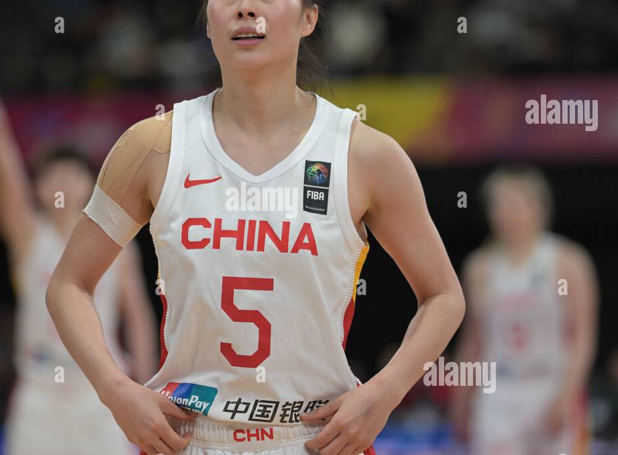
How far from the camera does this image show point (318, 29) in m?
3.80

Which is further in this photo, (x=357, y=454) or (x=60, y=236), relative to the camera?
(x=60, y=236)

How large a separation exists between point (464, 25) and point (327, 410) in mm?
9721

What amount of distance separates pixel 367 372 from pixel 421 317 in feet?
34.1

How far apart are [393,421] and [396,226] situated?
7.01 metres

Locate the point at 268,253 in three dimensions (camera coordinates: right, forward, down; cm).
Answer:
(-12, 325, 7)

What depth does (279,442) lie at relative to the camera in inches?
132

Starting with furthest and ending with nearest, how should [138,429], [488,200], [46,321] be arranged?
[488,200], [46,321], [138,429]

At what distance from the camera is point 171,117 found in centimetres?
351

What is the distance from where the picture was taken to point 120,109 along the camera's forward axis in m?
12.6

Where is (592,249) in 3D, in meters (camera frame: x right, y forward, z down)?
(3.38, 13.76, 0.26)

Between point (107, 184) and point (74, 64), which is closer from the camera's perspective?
point (107, 184)

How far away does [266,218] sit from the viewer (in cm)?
328

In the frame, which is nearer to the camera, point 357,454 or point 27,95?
point 357,454

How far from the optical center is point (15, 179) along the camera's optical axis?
714 centimetres

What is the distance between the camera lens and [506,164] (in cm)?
1244

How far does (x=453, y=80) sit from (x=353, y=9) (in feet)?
6.18

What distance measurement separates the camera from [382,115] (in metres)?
12.3

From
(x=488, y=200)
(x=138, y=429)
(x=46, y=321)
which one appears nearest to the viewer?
(x=138, y=429)

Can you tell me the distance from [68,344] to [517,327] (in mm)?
5316

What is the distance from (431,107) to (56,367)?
6.48 meters

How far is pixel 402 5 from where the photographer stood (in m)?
13.6

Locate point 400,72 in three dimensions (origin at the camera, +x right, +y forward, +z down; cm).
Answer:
(101, 1267, -171)
